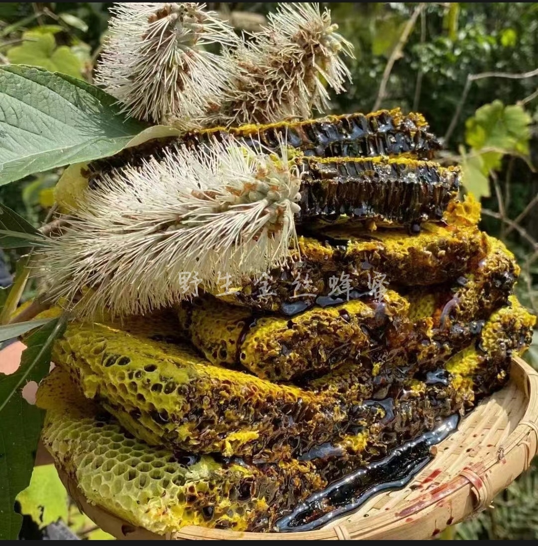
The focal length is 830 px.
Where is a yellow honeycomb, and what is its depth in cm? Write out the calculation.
Pixel: (160, 471)
Edges: (44, 434), (295, 501)
Size in pixels = sqrt((295 - 44)**2 + (501 - 434)**2) = 260 px
Physical size ~ 9.7 cm
Distance = focal length * physical size / size in pixels = 830 * 9.7 / 260 = 31.0 cm
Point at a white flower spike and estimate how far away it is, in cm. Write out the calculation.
Pixel: (174, 229)
Edges: (45, 277), (298, 181)
Size in pixels = sqrt((298 - 45)**2 + (277 - 181)**2) = 271 px
Physical size ~ 9.5 cm
Distance = focal length * physical size / size in pixels = 830 * 9.5 / 271 = 29.1 cm
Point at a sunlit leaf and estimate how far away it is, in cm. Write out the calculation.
Pixel: (45, 54)
Edges: (8, 49), (81, 65)
Size in pixels = sqrt((81 - 8)**2 + (65 - 49)**2) = 75 px
Physical size ~ 4.7 cm
Distance = focal length * physical size / size in pixels = 830 * 4.7 / 75 = 52.0 cm
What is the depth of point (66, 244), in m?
0.307
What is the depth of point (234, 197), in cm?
28.3
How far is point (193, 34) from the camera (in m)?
0.341
